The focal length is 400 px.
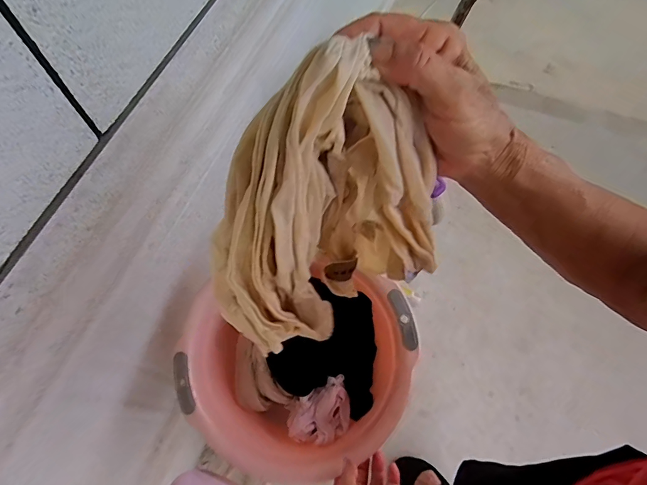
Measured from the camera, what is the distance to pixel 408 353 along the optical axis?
53.6cm

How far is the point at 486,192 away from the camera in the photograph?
27.6cm

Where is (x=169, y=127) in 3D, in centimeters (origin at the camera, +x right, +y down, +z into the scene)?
(-18.0, -13.4, 46.7)

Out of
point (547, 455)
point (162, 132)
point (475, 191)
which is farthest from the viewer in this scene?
point (547, 455)

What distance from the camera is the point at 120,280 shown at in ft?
1.572

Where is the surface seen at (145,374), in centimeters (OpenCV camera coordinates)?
(-28.0, 20.7, 62.4)

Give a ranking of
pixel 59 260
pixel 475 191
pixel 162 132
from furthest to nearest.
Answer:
pixel 162 132, pixel 59 260, pixel 475 191

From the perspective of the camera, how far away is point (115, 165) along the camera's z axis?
0.407 m

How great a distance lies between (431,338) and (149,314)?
2.887 ft

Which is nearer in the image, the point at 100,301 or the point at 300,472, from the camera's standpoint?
the point at 100,301

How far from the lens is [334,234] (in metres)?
0.299

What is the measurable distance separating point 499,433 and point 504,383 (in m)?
0.151

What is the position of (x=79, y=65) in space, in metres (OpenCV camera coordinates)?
(-0.209, -0.152, 0.343)

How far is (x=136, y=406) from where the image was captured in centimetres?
64.1

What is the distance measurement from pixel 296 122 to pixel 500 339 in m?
1.250

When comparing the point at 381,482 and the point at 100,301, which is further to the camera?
the point at 381,482

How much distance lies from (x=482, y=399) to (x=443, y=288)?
337 millimetres

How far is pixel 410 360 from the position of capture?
21.05 inches

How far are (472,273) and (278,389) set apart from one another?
0.840 m

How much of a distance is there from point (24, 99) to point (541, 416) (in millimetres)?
1364

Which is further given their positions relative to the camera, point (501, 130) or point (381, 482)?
point (381, 482)

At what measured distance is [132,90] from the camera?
411mm

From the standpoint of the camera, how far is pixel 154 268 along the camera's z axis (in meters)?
0.560
